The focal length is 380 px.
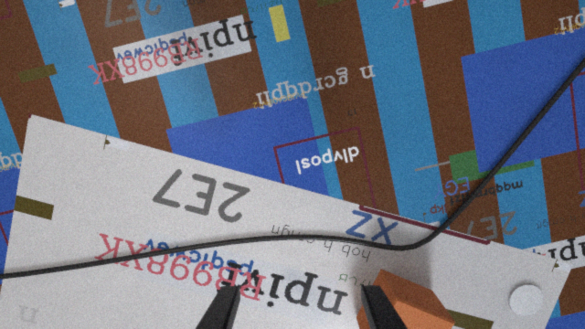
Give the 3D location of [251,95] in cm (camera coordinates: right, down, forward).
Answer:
(-2.3, -3.9, 21.4)

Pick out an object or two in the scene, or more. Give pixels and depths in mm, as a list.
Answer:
- coin (526, 299): 234 mm
- cube (410, 303): 199 mm

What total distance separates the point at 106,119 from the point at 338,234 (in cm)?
15.2

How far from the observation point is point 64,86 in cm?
21.3

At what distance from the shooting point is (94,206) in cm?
22.5

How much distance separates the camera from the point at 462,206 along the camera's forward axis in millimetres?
222

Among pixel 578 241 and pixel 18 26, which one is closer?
pixel 18 26

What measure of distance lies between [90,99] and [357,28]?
156mm

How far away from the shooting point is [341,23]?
207 mm

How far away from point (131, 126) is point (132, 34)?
51 millimetres

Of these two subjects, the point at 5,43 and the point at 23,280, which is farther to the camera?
the point at 23,280

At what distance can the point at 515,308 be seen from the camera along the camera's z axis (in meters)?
0.235

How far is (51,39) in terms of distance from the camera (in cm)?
20.9

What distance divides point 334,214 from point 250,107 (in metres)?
0.080

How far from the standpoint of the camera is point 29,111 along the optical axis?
8.49 inches

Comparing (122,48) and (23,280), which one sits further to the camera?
(23,280)

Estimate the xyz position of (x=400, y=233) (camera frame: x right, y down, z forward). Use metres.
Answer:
(0.066, 0.042, 0.228)

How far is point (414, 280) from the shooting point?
23.4cm
